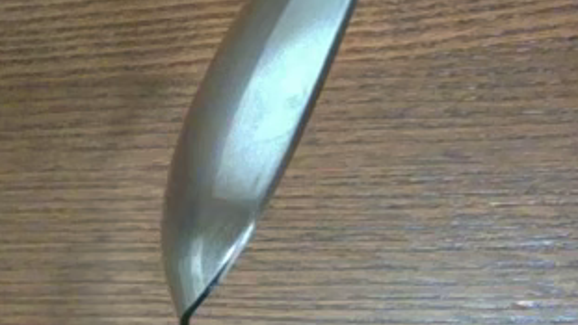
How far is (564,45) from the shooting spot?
0.14m

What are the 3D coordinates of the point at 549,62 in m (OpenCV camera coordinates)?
(0.056, -0.022, 0.141)

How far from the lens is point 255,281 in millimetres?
146

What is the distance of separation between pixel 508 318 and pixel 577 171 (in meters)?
0.04

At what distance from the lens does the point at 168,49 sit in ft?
0.46

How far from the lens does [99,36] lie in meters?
0.14

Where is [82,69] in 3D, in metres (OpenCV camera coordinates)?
(-0.050, -0.023, 0.140)

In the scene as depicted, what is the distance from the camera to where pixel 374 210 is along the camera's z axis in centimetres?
14.5

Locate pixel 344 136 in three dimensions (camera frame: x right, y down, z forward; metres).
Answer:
(0.012, -0.006, 0.142)

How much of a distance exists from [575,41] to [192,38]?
0.08 metres

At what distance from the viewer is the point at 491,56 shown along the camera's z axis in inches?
5.54

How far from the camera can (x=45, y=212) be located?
0.471 feet

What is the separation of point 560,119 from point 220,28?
0.08 metres

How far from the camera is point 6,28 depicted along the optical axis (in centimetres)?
13.8

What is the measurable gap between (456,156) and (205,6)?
6.7 centimetres

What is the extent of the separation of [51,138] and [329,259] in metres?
0.07

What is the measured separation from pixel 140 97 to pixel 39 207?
0.04 m

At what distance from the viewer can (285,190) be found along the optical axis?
0.471 feet
